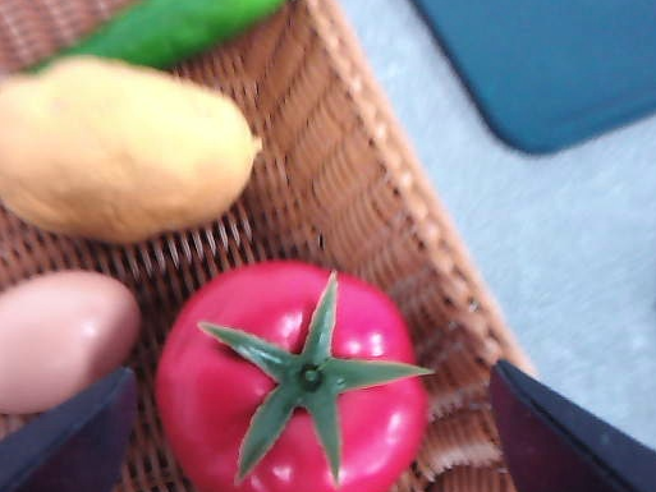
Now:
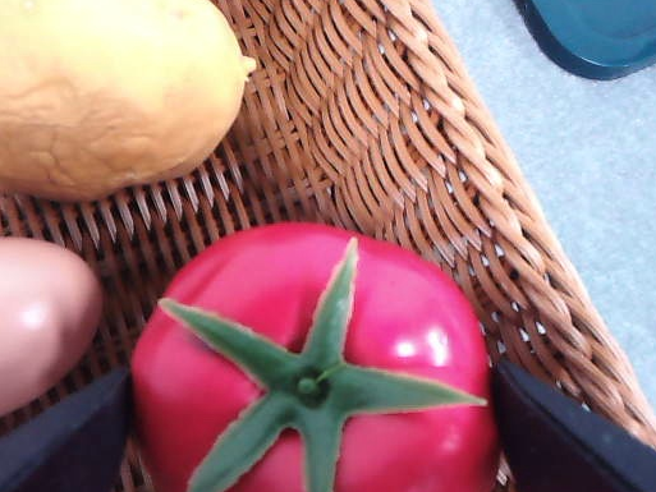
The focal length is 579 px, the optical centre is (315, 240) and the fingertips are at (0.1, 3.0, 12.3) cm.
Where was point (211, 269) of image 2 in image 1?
[226, 295]
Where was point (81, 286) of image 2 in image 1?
[126, 306]
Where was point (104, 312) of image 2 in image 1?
[140, 327]
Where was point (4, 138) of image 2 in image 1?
[82, 198]
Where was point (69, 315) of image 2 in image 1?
[116, 327]
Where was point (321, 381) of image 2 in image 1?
[318, 372]
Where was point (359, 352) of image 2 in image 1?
[342, 350]
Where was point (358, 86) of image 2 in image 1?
[339, 163]
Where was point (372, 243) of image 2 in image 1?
[348, 277]
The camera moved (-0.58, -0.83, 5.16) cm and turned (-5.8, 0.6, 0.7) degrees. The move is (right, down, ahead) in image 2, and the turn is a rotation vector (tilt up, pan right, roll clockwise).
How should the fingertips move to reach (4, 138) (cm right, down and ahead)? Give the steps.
In image 1: (82, 198)
Lens distortion: small
With the camera's turn undone = (82, 198) rotated by (5.8, -0.6, -0.7) degrees = (71, 141)
Disparity in x = 71 - 4 = 67 px
Pixels from centre = 71 - 315 = -244 px
Depth = (focal length * move right - pixels from centre * move ahead) / disparity = (579 * (-0.58) - (-244) * 5.16) / 67 = (-335.82 - (-1259.04)) / 67 = 923.22 / 67 = 13.8 cm
Right of the camera = (x - centre x) * depth / focal length = (4 - 315) * 13.8 / 579 = -7.4 cm
Down from the camera = (y - centre y) * depth / focal length = (138 - 240) * 13.8 / 579 = -2.4 cm
From the fingertips = (right, down, depth) - fingertips = (-7.4, -2.4, 13.8) - (0.1, 3.0, 12.3) = (-7.5, -5.4, 1.5) cm
Is that point where the fingertips would close? no
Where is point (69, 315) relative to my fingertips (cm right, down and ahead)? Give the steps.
In image 1: (116, 327)
Lens distortion: small
With the camera's turn undone = (116, 327) rotated by (5.8, -0.6, -0.7) degrees = (112, 270)
Disparity in y = 270 - 315 = -45 px
Pixels from centre = 270 - 240 = 30 px
Depth = (focal length * move down - pixels from centre * move ahead) / disparity = (579 * (-0.83) - 30 * 5.16) / (-45) = (-480.57 - 154.8) / (-45) = -635.37 / (-45) = 14.1 cm
Right of the camera = (x - centre x) * depth / focal length = (69 - 315) * 14.1 / 579 = -6.0 cm
Down from the camera = (y - centre y) * depth / focal length = (315 - 240) * 14.1 / 579 = 1.8 cm
From the fingertips = (right, down, depth) - fingertips = (-6.0, 1.8, 14.1) - (0.1, 3.0, 12.3) = (-6.1, -1.2, 1.8) cm
Is that point where the fingertips would close? no
